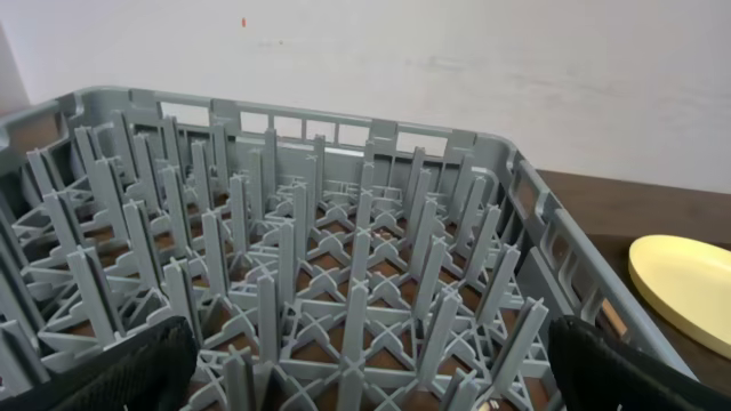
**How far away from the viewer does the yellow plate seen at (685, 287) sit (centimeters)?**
38.6 centimeters

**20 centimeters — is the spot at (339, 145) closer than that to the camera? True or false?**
False

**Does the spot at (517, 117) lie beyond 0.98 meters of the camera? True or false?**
False

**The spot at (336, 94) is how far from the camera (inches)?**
22.5 inches

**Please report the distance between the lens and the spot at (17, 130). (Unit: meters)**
0.329 meters

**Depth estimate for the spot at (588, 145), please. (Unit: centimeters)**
60.7 centimeters

